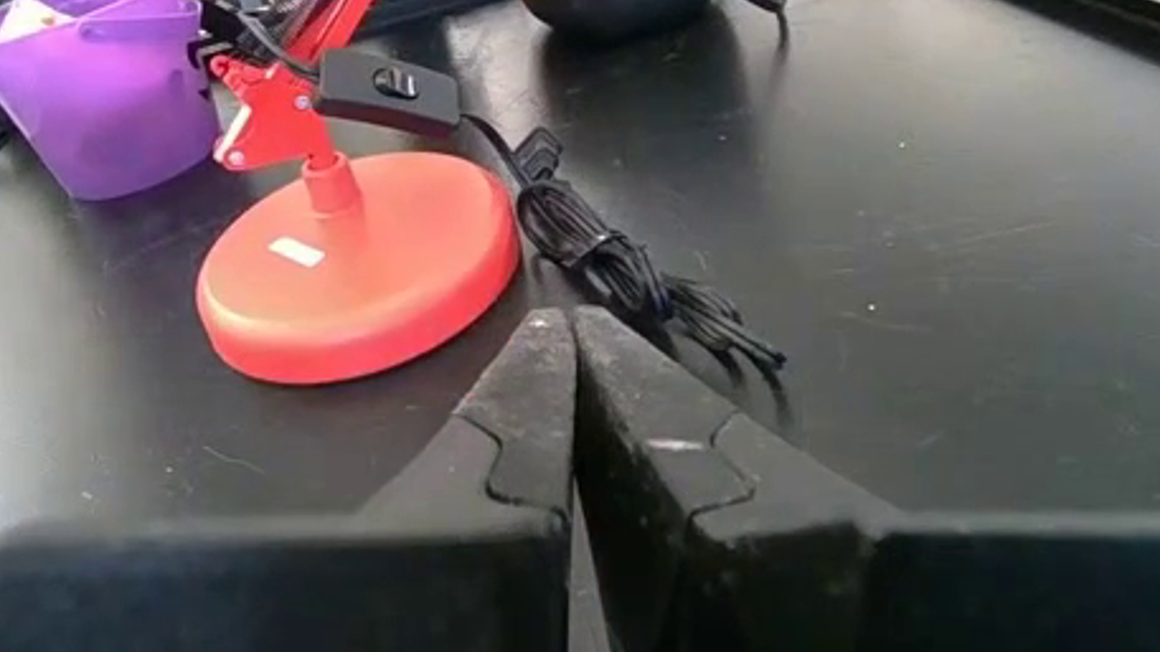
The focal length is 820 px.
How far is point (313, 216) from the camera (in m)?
0.388
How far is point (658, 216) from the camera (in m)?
0.374
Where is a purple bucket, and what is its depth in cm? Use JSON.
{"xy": [92, 84], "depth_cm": 48.3}
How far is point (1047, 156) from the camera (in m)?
0.346
